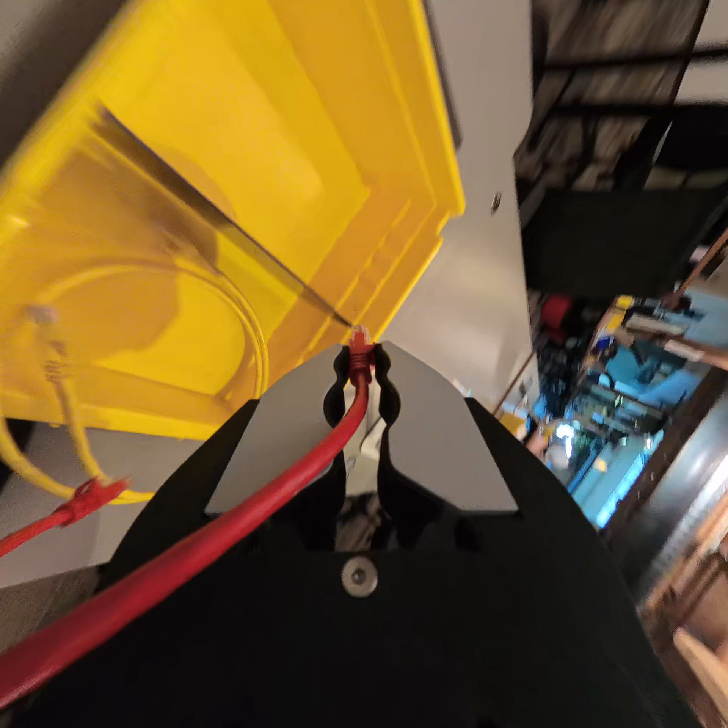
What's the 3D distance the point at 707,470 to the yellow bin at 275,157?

Approx. 258.5 inches

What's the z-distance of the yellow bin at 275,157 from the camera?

Approx. 9.3 inches

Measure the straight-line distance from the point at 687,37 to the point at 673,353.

Approx. 160.5 inches

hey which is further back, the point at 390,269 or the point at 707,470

The point at 707,470

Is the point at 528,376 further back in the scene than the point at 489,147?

Yep

